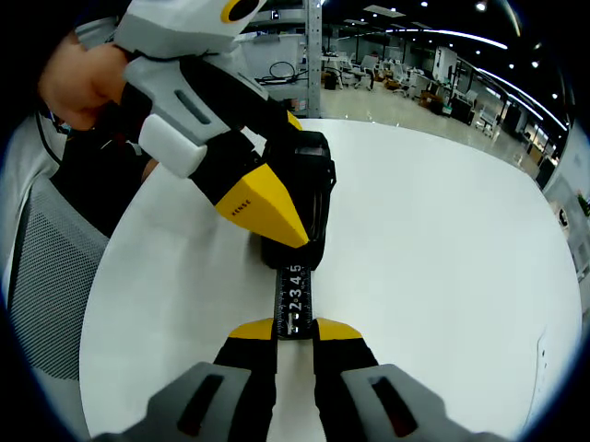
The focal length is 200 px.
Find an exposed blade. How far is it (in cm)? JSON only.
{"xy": [295, 296], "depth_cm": 12.1}
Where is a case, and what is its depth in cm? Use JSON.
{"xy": [308, 175], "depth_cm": 10.9}
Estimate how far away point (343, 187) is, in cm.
21.0
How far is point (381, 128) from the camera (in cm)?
31.7
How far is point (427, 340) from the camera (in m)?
0.109
